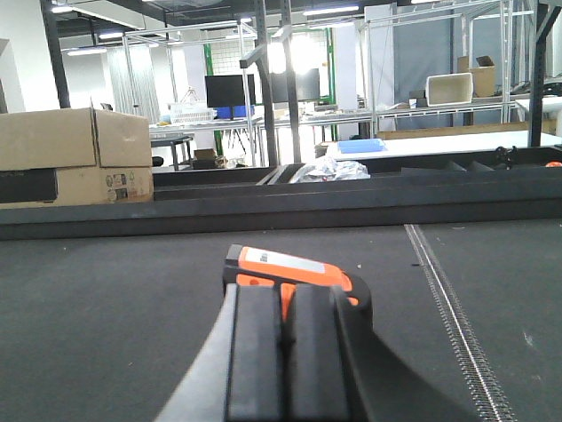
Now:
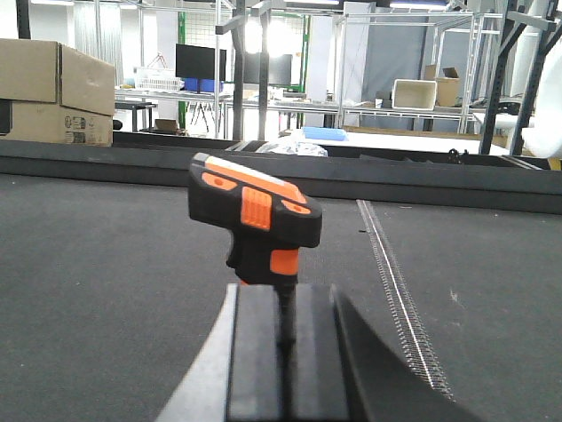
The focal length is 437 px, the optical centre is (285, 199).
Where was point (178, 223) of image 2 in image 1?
hidden
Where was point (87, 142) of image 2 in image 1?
[129, 196]
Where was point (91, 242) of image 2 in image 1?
[141, 310]
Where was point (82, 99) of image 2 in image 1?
[120, 156]
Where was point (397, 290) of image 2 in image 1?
[463, 338]
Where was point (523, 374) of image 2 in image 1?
out of view
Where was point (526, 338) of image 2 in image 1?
out of view
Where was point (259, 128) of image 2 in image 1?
[294, 147]
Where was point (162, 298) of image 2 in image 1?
hidden
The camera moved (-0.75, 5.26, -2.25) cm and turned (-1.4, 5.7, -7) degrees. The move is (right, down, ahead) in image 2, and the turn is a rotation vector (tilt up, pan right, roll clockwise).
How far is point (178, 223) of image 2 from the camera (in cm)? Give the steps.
In image 1: hidden, so can't triangulate
Depth ≈ 73.2 cm
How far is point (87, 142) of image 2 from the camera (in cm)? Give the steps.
In image 1: (129, 196)
Lens distortion: small
Without the rotation = (129, 196) rotated by (1.4, -5.7, 7) degrees = (80, 162)
Shift in y = 162 - 142 = 20 px
Pixels from centre = 162 - 199 = -37 px
Depth = (focal length × move down - pixels from centre × move ahead) / shift = (437 × 5.26 - (-37) × (-2.25)) / 20 = (2298.62 - 83.25) / 20 = 2215.37 / 20 = 110.8 cm
